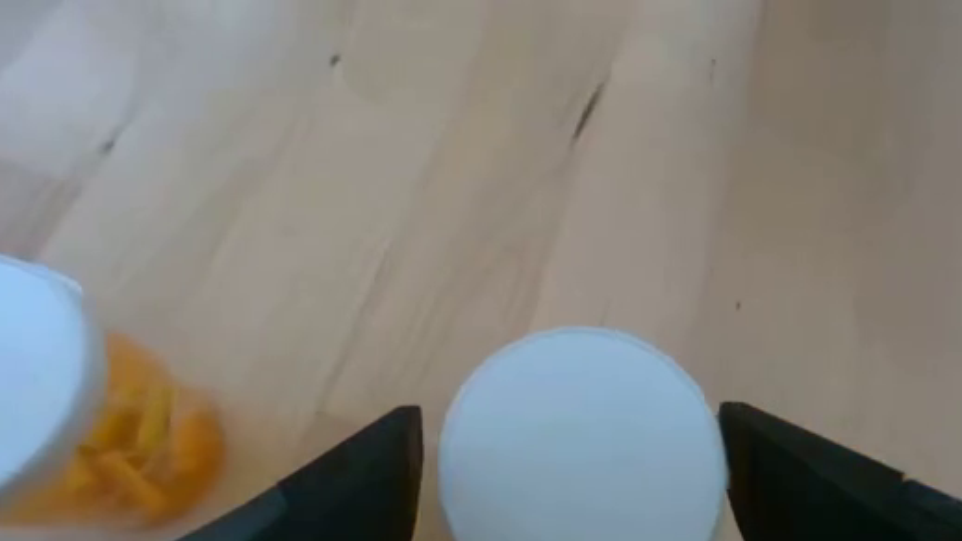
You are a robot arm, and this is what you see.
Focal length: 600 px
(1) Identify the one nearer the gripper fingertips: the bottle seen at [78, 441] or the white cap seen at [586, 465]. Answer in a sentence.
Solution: Comparing distances from the fingertips to the bottle seen at [78, 441] and to the white cap seen at [586, 465], the shorter one belongs to the white cap.
